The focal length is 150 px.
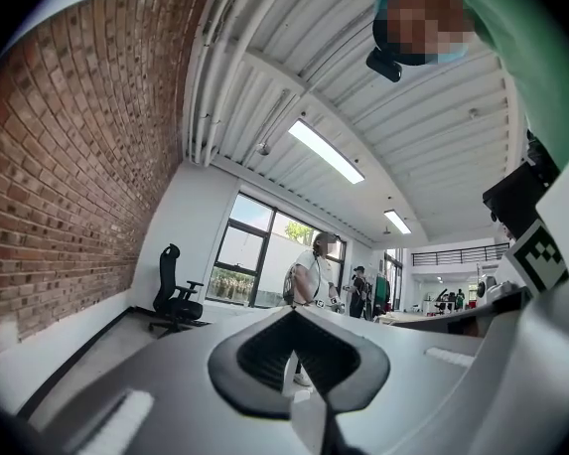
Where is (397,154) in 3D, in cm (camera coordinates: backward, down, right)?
(-163.3, -101.8, 152.1)

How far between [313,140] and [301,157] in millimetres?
747

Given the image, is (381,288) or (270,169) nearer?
(270,169)

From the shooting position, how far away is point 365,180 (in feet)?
7.52

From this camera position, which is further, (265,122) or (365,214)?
(365,214)

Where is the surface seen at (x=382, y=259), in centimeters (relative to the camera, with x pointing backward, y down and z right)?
(-495.6, 120.1, 372.2)

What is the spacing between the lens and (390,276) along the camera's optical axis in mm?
4664

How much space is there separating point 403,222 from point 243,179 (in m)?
3.24

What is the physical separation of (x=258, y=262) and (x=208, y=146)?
87.09 inches

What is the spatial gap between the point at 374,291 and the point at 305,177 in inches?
159.23

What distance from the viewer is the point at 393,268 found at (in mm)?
4747

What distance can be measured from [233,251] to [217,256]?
30.9cm

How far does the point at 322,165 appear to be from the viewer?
2271 mm

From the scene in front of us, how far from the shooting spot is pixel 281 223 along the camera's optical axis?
3.46m

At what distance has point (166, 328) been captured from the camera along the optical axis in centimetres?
136.7

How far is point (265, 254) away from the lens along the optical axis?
3.06 metres

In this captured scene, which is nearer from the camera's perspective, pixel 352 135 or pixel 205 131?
pixel 352 135

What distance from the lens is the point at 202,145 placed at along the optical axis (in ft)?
6.91

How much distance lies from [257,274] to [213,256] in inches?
38.39

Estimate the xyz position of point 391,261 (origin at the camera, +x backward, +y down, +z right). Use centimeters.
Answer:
(-478.7, 126.1, 402.6)

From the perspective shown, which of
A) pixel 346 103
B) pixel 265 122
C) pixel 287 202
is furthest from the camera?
pixel 287 202

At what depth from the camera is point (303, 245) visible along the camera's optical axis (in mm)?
3718

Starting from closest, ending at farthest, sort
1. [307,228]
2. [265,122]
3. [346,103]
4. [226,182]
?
[346,103] → [265,122] → [226,182] → [307,228]
